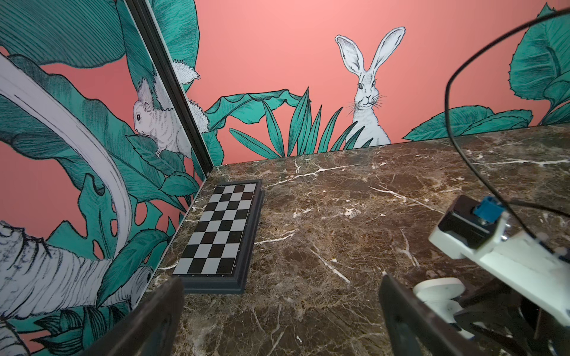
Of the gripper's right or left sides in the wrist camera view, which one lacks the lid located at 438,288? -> left
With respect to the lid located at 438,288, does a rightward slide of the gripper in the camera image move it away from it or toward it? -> toward it
